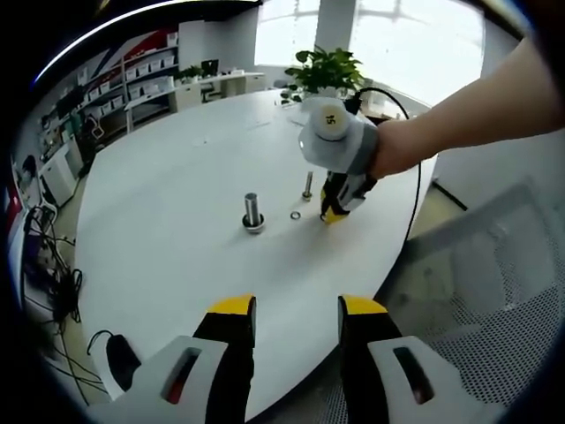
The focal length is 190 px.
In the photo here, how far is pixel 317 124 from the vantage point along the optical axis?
6.02 inches

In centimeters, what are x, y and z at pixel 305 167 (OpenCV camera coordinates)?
(2.6, -11.5, 43.9)

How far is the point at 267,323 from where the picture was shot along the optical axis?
0.667 ft

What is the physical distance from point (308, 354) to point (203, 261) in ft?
0.65

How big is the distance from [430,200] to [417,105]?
4.190 ft

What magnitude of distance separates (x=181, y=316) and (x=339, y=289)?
22.3 centimetres

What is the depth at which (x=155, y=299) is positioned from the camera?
0.644ft

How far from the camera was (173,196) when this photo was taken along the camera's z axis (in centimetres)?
33.7

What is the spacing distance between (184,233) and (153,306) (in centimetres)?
13.6

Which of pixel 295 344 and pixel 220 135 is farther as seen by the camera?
pixel 220 135

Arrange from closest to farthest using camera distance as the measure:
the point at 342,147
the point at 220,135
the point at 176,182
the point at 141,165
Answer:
the point at 342,147 → the point at 176,182 → the point at 141,165 → the point at 220,135

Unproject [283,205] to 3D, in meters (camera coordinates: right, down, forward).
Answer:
(-0.021, -0.018, 0.345)

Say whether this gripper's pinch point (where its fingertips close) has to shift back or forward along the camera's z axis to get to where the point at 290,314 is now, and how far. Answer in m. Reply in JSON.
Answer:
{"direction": "forward", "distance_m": 0.091}

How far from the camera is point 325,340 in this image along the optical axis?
0.634ft

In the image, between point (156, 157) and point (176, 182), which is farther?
point (156, 157)

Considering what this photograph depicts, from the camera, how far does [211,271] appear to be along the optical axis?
0.24 meters

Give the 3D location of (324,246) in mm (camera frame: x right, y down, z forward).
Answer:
(46, 48, 291)

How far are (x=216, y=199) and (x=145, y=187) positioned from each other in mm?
222

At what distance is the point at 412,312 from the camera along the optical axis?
0.666ft

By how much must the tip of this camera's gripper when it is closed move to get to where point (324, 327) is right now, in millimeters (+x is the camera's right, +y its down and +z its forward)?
(39, 91, 81)

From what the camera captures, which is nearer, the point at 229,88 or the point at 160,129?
the point at 160,129

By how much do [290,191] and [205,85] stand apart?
4.45 metres

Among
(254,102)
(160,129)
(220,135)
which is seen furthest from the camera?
(254,102)

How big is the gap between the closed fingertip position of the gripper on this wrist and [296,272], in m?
0.14

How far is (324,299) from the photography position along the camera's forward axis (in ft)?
0.76

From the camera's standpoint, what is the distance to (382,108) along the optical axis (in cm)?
118.8

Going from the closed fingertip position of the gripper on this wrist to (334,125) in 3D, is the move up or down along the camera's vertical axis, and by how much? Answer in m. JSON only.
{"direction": "up", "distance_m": 0.130}
